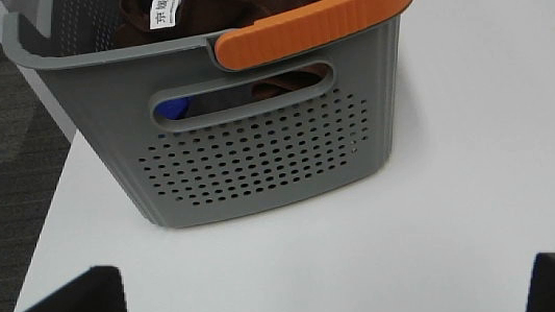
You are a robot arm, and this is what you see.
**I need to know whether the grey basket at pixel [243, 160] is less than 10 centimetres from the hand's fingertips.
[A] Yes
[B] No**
[B] No

